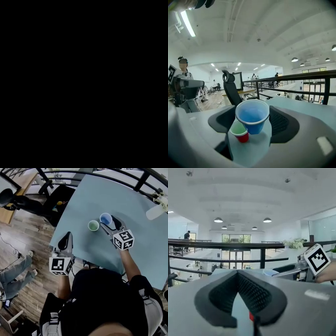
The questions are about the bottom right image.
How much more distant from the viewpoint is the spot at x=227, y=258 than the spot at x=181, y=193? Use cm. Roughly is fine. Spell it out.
Five hundred eighty-six centimetres
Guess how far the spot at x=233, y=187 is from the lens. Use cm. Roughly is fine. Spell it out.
Two hundred eighty centimetres
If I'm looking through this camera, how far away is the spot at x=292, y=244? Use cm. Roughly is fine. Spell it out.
Sixty-three centimetres
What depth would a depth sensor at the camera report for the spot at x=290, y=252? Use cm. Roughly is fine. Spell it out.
Sixty-nine centimetres
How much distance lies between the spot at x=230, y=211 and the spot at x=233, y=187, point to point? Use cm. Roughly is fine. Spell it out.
Two hundred eighteen centimetres
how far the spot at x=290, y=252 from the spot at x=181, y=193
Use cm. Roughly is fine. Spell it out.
Four hundred twenty-three centimetres
